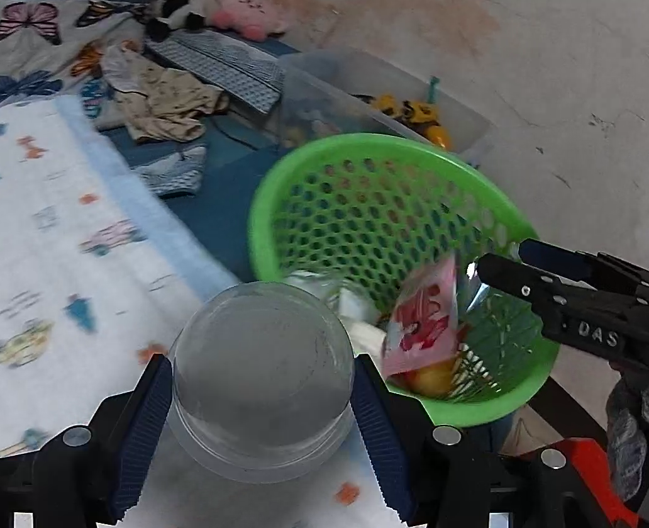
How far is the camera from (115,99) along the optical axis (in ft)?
2.660

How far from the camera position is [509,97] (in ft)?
2.478

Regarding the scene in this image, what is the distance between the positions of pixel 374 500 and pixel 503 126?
85.3 cm

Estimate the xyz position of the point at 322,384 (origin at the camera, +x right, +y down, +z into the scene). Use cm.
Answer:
(0.0, 4.0, 12.5)

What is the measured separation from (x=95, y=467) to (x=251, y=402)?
2.35 inches

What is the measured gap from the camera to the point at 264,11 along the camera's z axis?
93.2 cm

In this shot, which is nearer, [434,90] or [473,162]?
[473,162]

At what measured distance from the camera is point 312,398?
0.122 m

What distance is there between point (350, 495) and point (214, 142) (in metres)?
0.861

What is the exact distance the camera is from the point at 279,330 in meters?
0.132

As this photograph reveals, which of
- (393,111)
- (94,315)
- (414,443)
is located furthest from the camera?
(393,111)

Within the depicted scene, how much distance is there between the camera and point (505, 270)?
0.207 metres

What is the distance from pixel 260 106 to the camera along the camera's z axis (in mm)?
882

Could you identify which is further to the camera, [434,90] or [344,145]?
[434,90]

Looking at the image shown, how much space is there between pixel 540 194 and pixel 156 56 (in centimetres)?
113.9

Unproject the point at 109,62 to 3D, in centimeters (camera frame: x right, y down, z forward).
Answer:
(-54.2, -53.8, 80.0)

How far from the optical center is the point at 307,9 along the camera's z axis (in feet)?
3.048
